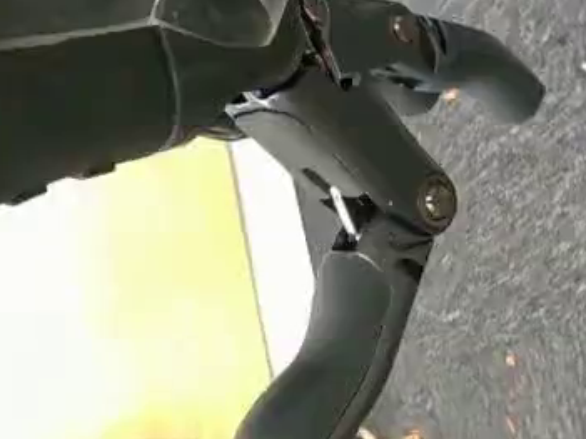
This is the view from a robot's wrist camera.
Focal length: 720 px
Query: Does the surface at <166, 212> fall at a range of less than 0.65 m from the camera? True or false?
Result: False.
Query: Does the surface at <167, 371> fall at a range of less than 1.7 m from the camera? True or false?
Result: True.
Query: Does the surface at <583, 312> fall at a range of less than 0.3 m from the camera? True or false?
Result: False.
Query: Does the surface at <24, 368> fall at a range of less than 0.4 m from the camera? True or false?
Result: False.
